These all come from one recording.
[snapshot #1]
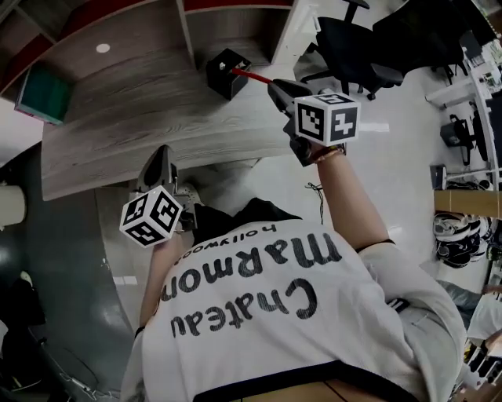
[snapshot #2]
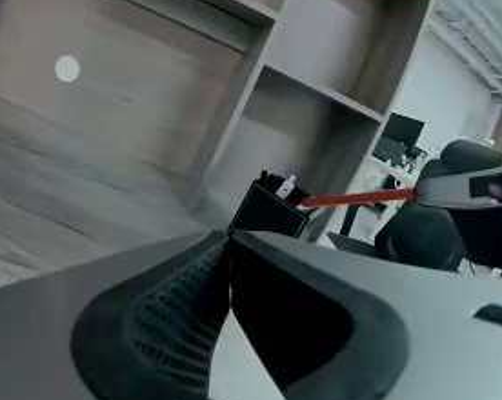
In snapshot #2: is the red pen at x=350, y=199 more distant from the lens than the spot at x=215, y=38 no
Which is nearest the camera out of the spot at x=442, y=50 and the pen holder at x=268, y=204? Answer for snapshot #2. the pen holder at x=268, y=204
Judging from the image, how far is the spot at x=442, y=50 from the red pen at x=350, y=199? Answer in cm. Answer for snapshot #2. 448.2 cm
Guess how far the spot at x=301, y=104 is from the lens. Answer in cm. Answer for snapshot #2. 54.4 cm
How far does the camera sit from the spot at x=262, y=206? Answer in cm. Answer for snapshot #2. 36.8 cm
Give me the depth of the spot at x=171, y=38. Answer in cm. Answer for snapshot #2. 41.8 cm
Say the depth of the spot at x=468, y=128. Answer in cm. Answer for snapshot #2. 405.2 cm
